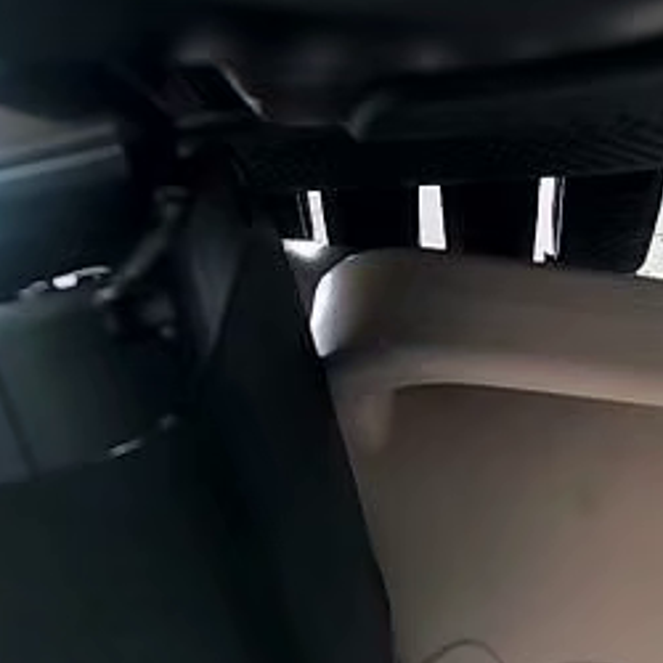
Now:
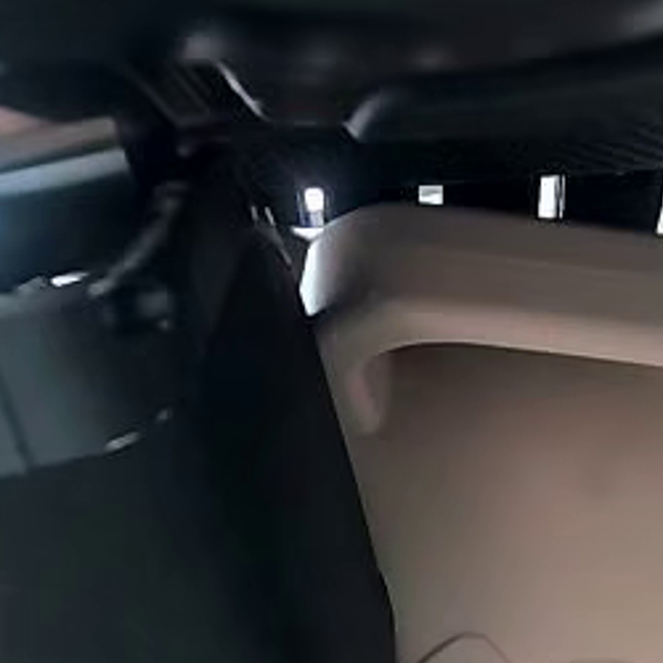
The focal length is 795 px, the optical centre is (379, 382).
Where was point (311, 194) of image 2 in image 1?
moved
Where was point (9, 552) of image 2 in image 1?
on the gripper
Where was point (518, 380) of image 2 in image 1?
moved
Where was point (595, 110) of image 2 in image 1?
on the gripper
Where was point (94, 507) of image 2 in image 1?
on the gripper
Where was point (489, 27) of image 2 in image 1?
on the gripper
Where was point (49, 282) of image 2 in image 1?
on the gripper
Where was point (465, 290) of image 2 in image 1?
moved
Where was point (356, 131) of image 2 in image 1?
on the gripper
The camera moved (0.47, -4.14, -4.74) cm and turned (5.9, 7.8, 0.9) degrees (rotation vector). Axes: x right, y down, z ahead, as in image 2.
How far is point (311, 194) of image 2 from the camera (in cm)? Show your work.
Match in image 1: it moved, so can't triangulate
Estimated depth ≈ 8.4 cm
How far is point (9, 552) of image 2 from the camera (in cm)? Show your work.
Match in image 1: it moves with the camera, so can't triangulate
Estimated depth ≈ 6.1 cm
